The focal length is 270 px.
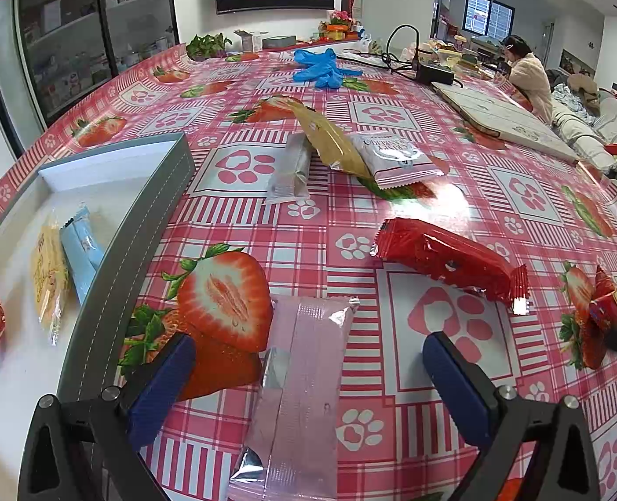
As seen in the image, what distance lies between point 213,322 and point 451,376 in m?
0.10

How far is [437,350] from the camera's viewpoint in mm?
92

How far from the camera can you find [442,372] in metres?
0.09

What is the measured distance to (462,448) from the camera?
7.8 centimetres

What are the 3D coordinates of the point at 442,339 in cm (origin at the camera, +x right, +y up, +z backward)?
(5.4, -3.5, -9.4)

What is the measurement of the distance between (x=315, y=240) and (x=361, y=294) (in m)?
0.04

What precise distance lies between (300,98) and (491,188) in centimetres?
23.8

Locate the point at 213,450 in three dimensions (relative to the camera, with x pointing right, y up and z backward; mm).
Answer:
(-38, -79, -81)

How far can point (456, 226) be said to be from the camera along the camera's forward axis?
0.16 m

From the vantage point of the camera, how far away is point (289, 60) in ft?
1.53

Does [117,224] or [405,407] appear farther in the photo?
[117,224]

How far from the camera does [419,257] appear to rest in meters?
0.12

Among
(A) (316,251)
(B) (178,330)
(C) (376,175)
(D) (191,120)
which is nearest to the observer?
(B) (178,330)

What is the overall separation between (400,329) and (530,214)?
0.17 metres

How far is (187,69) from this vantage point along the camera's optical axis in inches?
18.26

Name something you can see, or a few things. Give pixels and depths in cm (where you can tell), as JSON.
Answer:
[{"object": "long red packet", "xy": [447, 260], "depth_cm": 12.1}, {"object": "blue packet", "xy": [82, 253], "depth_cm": 11.9}, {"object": "flat white box", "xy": [500, 121], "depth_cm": 27.7}, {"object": "pink-white packet", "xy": [392, 159], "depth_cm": 17.2}, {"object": "gold packet", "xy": [331, 143], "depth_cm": 17.0}, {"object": "clear packet", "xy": [291, 170]}]

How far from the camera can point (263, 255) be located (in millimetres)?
143

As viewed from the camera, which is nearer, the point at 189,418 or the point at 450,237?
the point at 189,418
